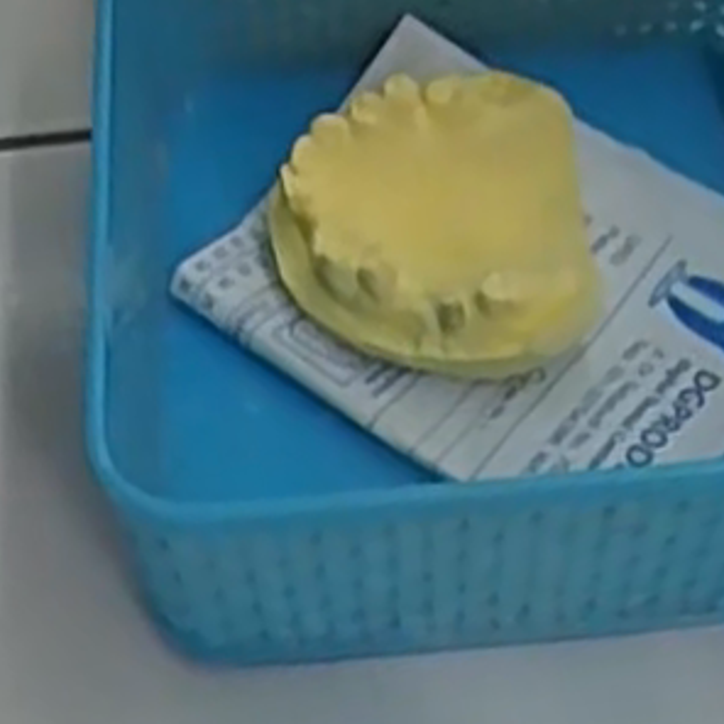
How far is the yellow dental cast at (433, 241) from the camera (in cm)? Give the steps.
Edge pixels: (267, 223), (587, 225)
Physical span ≈ 6.1 cm
Span in pixels = √((587 − 267)² + (225 − 223)²) = 320 px
Focal length ≈ 1640 px
Distance from the camera = focal length × physical span ÷ span in pixels = 1640 × 6.1 ÷ 320 = 31.3 cm
